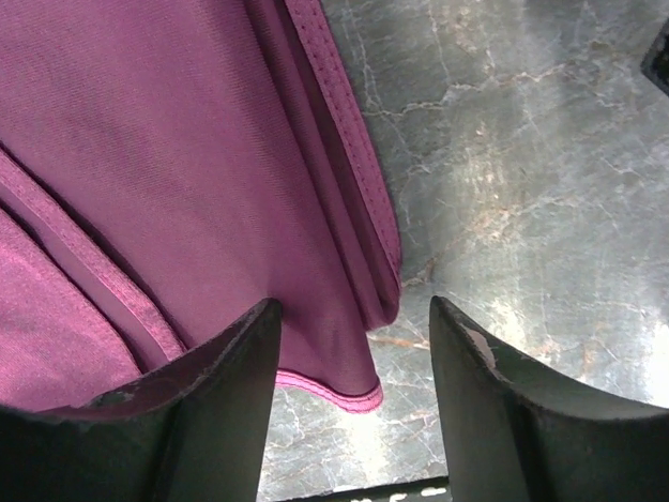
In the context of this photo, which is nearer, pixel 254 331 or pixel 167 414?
pixel 167 414

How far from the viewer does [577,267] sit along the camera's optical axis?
14.5 centimetres

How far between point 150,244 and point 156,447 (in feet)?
0.32

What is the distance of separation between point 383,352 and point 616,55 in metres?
0.12

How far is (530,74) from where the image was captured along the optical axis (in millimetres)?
116

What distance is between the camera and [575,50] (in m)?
0.11

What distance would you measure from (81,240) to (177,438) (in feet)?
0.32

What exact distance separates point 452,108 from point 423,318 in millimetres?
71

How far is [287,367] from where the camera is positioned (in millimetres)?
165

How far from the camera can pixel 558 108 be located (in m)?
0.12

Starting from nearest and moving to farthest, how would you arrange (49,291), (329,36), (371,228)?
(329,36) < (371,228) < (49,291)

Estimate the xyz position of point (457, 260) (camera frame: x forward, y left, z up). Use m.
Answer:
(0.146, -0.039, -0.003)

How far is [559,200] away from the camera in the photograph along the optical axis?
133mm

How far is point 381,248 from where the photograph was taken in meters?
0.14

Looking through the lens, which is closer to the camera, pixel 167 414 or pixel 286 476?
pixel 167 414

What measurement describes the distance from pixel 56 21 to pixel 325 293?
0.10m

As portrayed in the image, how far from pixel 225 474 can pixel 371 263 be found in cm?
7.3

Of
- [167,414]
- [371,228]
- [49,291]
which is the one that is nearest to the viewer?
[167,414]

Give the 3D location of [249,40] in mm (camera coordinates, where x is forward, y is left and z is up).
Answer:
(108, 20, 49)

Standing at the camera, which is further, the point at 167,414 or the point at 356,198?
the point at 356,198

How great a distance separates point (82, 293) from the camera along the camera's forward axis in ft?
0.52

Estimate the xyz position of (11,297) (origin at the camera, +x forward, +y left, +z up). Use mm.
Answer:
(162, 110, -16)

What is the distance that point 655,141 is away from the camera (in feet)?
0.40
